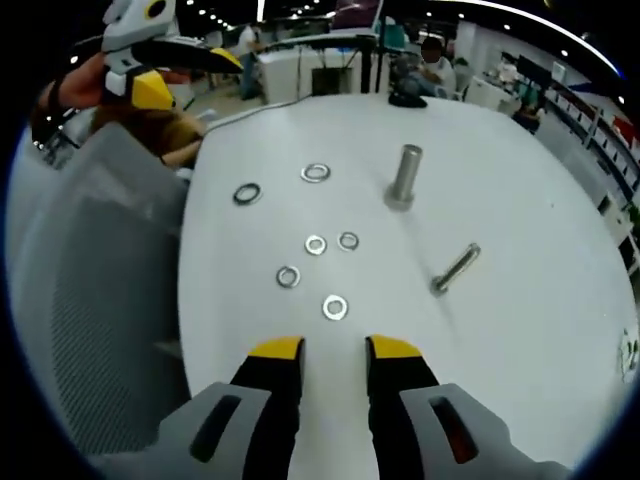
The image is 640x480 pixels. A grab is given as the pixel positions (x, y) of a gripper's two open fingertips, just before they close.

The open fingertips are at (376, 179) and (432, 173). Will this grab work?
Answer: Yes

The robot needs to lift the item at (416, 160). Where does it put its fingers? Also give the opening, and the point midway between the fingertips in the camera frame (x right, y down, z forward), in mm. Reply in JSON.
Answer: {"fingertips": [[381, 177], [429, 174]], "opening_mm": 54, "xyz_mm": [76, -65, 184]}

